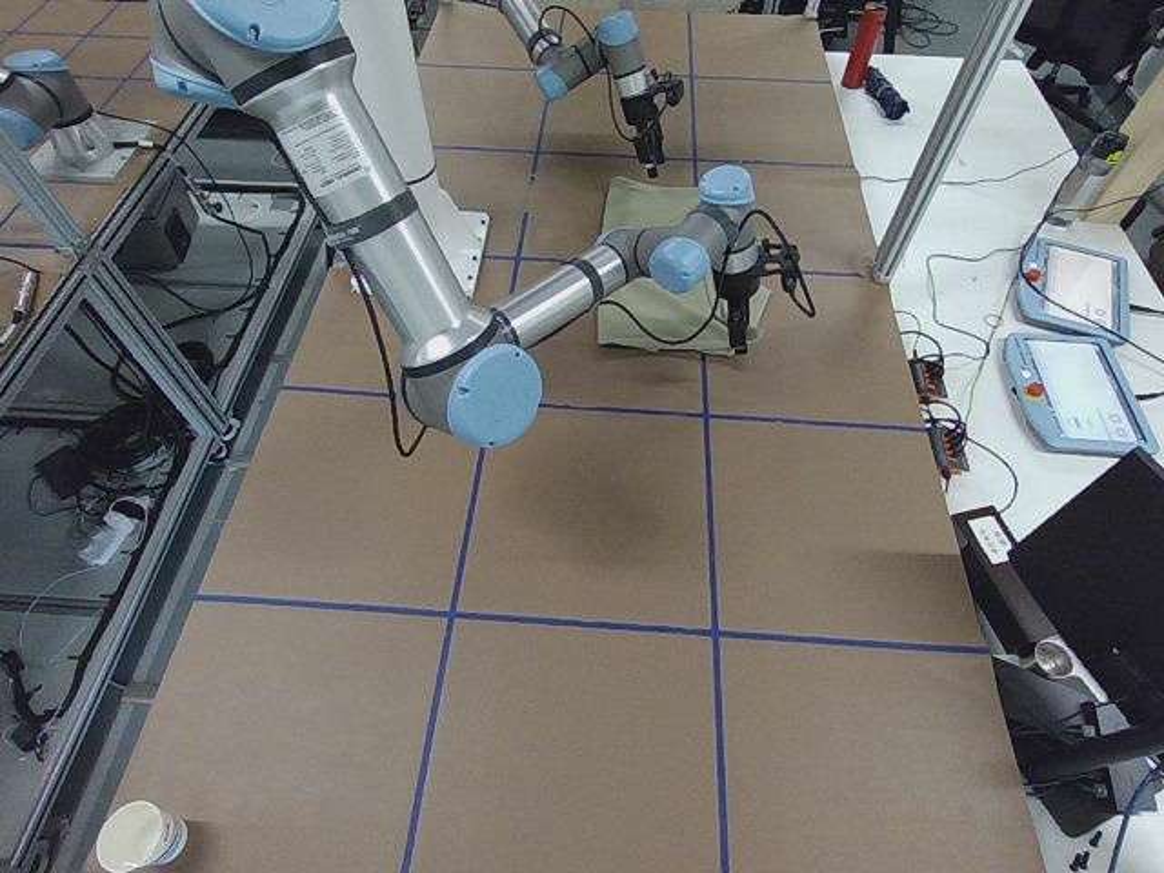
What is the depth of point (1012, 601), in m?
1.075
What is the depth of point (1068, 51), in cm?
285.8
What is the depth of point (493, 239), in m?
1.513
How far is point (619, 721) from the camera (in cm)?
93.3
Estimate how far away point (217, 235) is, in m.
2.609
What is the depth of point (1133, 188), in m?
1.637
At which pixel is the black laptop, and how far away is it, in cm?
(1093, 568), 87.5 cm
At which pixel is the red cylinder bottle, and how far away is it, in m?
(868, 28), 1.954 m
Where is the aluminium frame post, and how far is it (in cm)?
(1001, 28), 101.2 cm
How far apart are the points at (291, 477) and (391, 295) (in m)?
0.607
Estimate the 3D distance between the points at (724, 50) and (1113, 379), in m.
1.374
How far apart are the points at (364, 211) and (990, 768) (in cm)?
103.4
